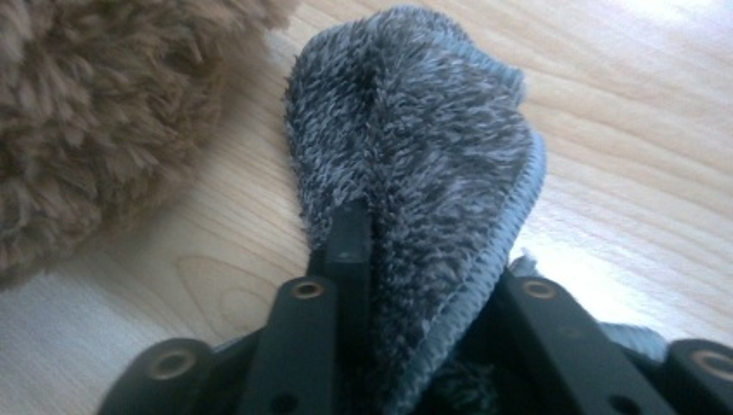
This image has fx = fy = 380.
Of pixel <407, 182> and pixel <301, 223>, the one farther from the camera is pixel <301, 223>.
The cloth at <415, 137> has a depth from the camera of 8.8 centimetres.
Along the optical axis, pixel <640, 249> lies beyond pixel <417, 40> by 2.8 centimetres.
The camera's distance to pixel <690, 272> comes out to 11.8 centimetres.
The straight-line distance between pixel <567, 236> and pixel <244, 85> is 12.7 centimetres.
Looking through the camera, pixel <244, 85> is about 14.3 centimetres away.
